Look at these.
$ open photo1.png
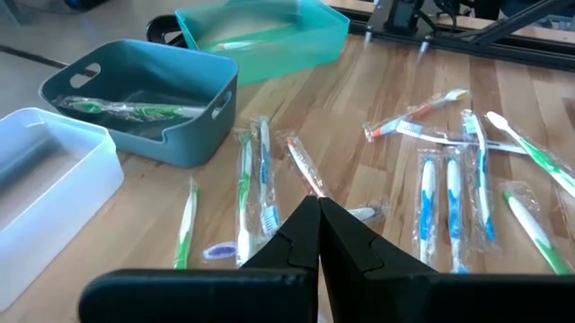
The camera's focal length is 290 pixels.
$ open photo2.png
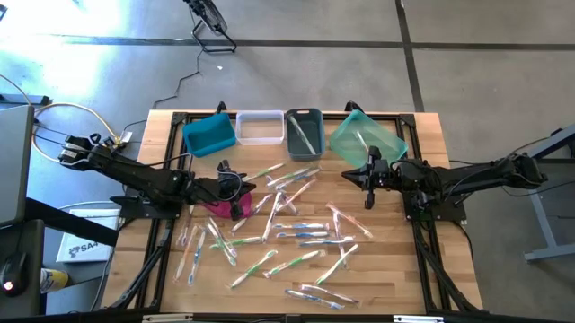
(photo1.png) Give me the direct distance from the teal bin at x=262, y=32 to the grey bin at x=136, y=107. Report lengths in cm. 33.3 centimetres
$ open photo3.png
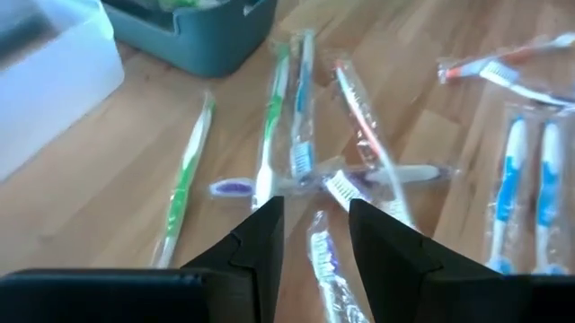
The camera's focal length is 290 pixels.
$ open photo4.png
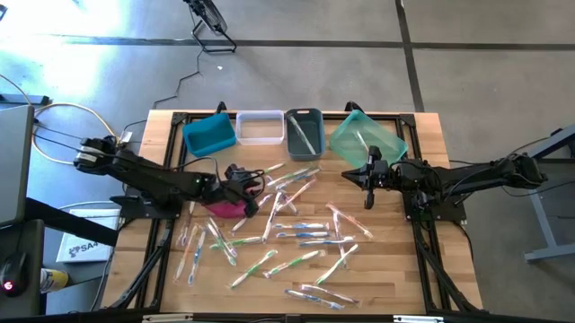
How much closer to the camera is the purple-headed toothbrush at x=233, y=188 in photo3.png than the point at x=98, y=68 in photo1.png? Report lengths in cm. 18.6 centimetres
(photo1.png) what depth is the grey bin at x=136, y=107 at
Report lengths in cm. 37.5 centimetres
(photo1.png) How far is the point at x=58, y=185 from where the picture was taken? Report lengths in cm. 25.5 centimetres
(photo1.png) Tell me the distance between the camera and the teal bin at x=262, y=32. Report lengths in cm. 59.9 centimetres
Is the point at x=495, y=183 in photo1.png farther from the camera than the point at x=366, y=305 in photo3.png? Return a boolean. true
